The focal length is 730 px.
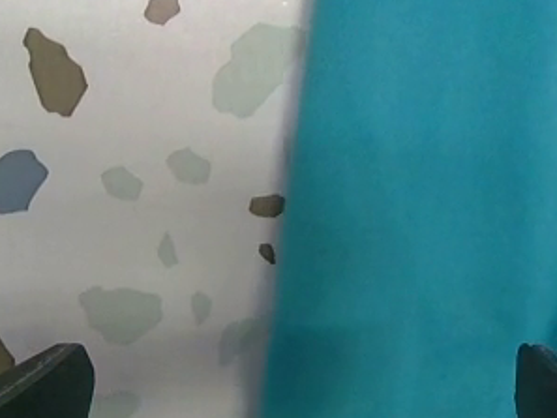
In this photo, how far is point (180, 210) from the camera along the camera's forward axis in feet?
0.594

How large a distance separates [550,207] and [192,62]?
4.36 inches

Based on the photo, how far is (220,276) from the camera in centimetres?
18.7

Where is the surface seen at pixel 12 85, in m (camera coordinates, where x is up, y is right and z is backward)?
(0.027, -0.058, -0.166)

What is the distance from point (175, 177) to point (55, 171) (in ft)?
0.089

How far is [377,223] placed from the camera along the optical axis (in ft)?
0.637

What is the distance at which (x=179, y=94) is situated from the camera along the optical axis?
176mm

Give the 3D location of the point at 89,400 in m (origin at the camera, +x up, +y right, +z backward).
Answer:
(-0.039, -0.038, -0.149)

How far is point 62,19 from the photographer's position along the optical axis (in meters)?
0.166

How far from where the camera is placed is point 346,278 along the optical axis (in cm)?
19.5

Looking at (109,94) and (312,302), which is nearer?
(109,94)

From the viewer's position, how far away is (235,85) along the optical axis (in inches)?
7.08

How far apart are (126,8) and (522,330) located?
0.465 feet

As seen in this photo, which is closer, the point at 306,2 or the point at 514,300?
the point at 306,2

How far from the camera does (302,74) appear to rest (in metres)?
0.184

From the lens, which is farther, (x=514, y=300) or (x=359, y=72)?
(x=514, y=300)

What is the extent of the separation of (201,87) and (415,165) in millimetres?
60

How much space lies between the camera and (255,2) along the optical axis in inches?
7.00

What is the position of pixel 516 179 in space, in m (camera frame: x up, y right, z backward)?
(0.008, 0.068, -0.203)

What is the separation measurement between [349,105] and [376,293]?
51 mm

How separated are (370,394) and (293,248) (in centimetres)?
4.9
